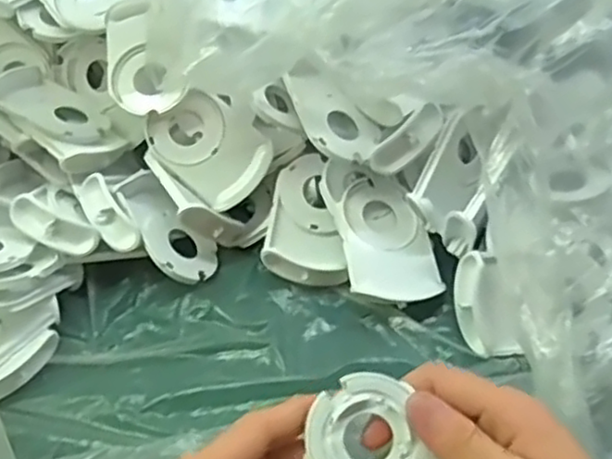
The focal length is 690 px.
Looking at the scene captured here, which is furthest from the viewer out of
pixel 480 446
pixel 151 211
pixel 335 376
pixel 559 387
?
pixel 151 211

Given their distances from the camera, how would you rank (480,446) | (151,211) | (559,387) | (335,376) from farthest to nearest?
(151,211) → (335,376) → (559,387) → (480,446)

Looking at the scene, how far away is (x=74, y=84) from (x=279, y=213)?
0.186m

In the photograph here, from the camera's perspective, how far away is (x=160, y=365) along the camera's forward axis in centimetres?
41.3

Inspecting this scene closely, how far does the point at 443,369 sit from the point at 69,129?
11.12 inches

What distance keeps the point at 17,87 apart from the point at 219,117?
0.151 metres

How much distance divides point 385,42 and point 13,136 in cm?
25.1

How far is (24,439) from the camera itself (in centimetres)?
37.4

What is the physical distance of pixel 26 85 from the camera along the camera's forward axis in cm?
47.4

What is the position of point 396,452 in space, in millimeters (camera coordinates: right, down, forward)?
(37, 94, 310)

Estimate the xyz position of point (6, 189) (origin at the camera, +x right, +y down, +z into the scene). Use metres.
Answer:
(-0.215, -0.029, 0.479)

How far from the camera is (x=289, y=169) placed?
17.99 inches

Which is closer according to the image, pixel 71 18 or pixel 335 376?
pixel 335 376

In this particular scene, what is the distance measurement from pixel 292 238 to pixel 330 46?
0.422 ft

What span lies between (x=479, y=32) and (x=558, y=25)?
0.316 ft

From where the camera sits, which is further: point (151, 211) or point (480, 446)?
point (151, 211)

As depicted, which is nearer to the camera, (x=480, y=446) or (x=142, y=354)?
(x=480, y=446)

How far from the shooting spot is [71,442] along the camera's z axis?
372 millimetres

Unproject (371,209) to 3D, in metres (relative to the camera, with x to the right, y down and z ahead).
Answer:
(0.041, -0.014, 0.457)

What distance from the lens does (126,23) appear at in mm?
441

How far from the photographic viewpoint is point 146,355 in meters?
0.416

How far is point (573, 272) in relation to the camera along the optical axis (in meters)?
0.405

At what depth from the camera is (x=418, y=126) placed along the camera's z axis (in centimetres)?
44.8
